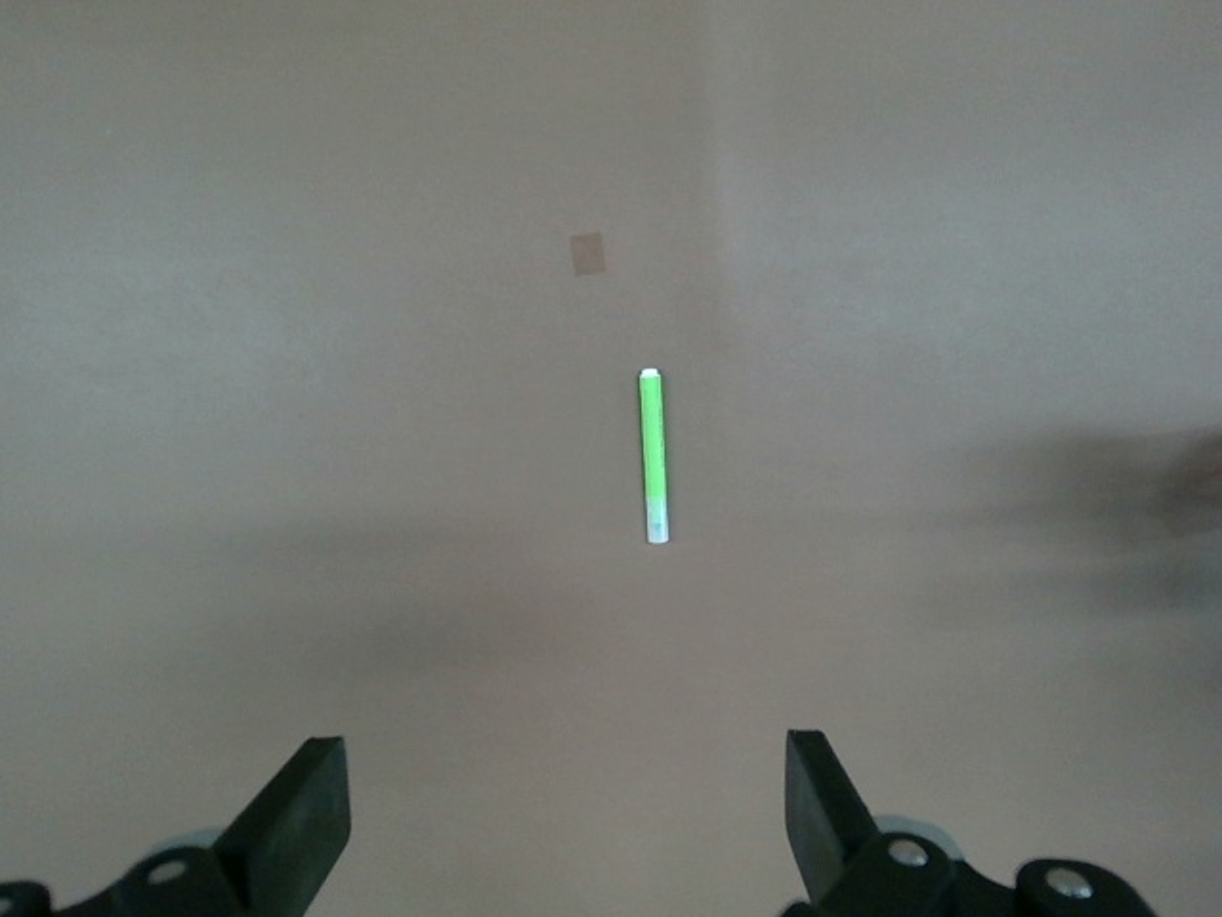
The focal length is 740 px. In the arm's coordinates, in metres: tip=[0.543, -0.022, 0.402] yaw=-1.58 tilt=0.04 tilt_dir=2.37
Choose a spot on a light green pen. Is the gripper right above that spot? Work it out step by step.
Light green pen: pixel (652, 381)
Spot straight below the gripper: (620, 484)
Error right in the picture ≈ 0.025 m
Error up in the picture ≈ 0.078 m
Picture right, in the arm's axes = (cos(yaw), sin(yaw)) = (cos(-1.58), sin(-1.58)) = (-0.009, -1.000)
Picture up, in the arm's axes = (-sin(yaw), cos(yaw)) = (1.000, -0.009)
Move = error right · picture right + error up · picture up = 0.025 · (-0.009, -1.000) + 0.078 · (1.000, -0.009) = (0.078, -0.026) m
New position = tip + move = (0.543, -0.022) + (0.078, -0.026) = (0.621, -0.048) m
Distance to move = √(0.078² + (-0.026)²) = 0.082 m
Lined up (within 0.02 m)? 0.082 ≥ 0.02, so no
